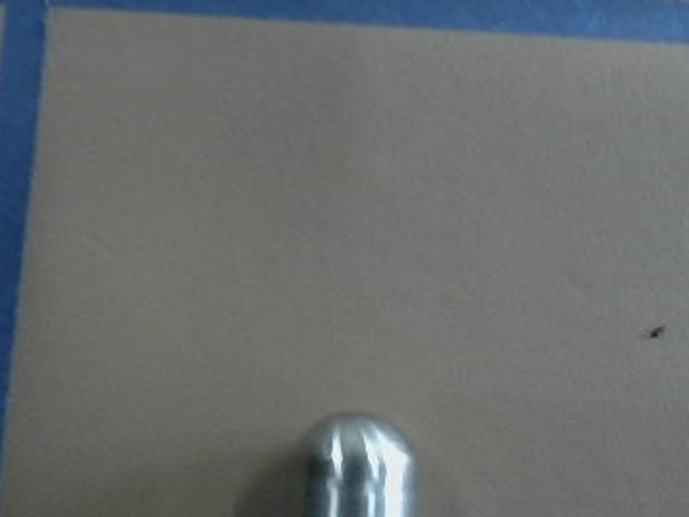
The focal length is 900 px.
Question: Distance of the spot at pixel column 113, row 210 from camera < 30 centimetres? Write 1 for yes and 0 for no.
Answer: 1

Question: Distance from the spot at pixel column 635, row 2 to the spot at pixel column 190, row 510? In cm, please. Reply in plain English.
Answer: The Euclidean distance from the spot at pixel column 190, row 510 to the spot at pixel column 635, row 2 measures 14.1 centimetres.

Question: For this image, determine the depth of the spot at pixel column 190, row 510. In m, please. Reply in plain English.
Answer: From where the picture was taken, the spot at pixel column 190, row 510 is about 0.181 metres away.

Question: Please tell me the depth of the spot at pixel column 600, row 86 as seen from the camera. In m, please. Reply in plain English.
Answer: The spot at pixel column 600, row 86 sits 0.190 metres from the camera.

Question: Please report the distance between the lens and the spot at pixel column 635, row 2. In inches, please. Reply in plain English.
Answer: The spot at pixel column 635, row 2 lies at roughly 7.6 inches from the camera.

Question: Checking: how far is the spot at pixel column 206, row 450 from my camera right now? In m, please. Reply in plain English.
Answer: The z-distance from the camera to the spot at pixel column 206, row 450 is 0.183 metres.

